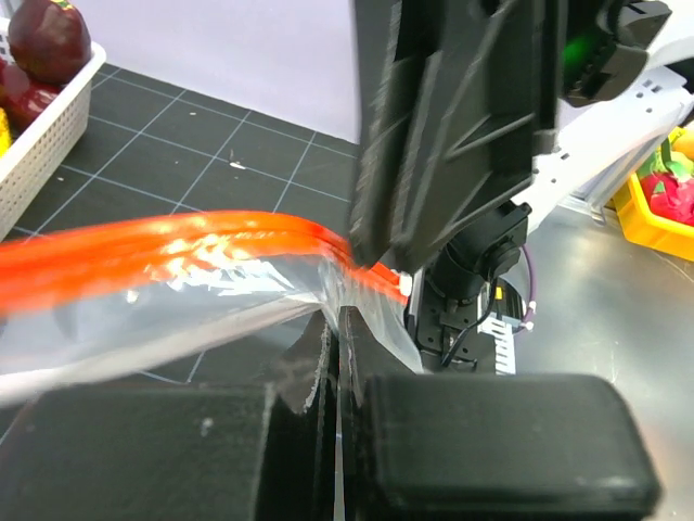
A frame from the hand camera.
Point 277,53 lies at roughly 65.6 centimetres from the camera.
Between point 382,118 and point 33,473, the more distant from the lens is point 382,118.
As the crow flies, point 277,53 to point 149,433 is 71.8 centimetres.
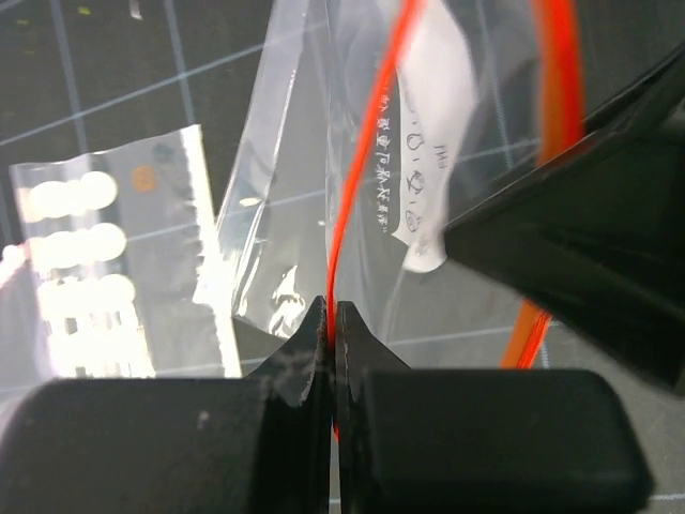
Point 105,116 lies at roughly 32.9 centimetres from the camera.
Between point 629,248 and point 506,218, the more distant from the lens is point 506,218.
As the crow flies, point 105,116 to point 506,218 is 33.1 centimetres.
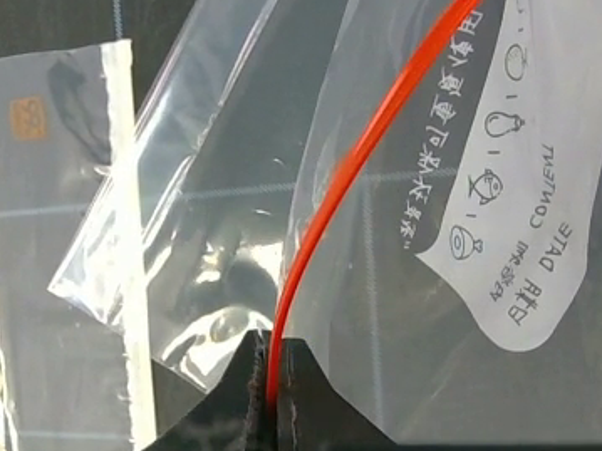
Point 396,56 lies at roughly 25.7 centimetres from the camera.
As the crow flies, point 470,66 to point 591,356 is 11.6 centimetres.
